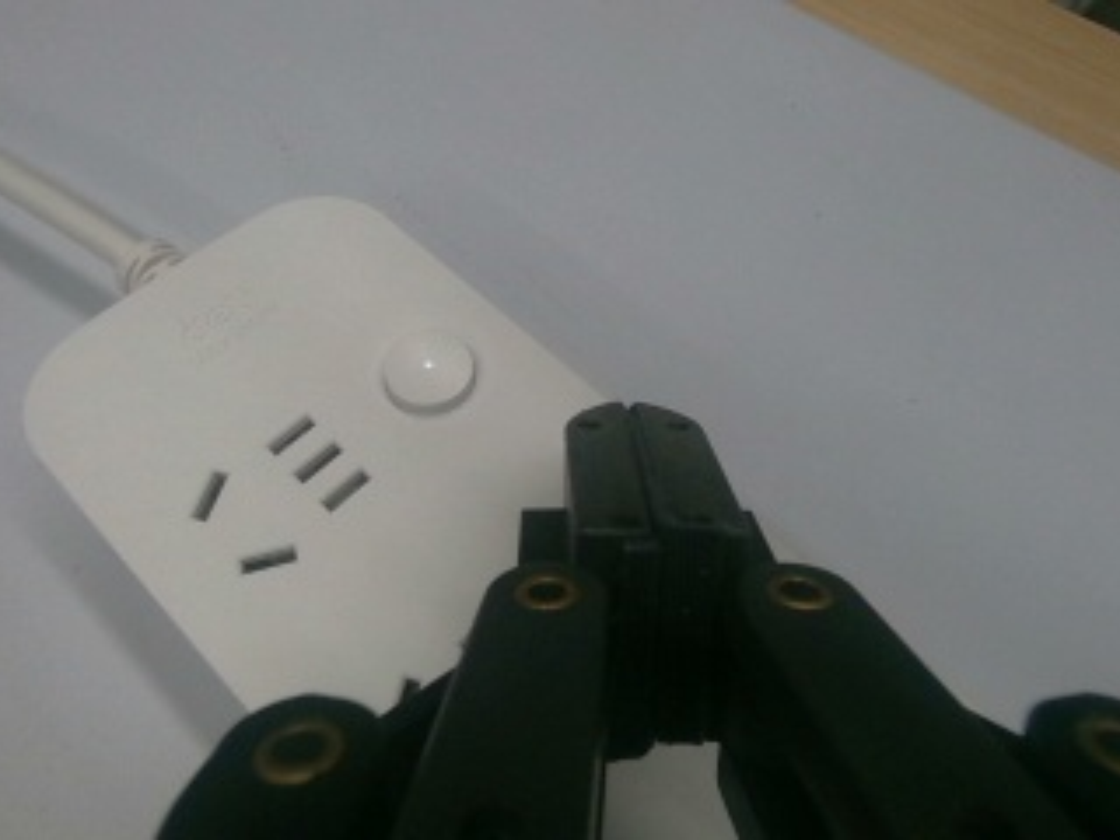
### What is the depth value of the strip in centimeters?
11.1

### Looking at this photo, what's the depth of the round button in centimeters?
11.9

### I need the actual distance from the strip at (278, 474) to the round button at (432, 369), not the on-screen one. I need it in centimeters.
2.8

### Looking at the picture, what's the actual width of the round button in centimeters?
1.4

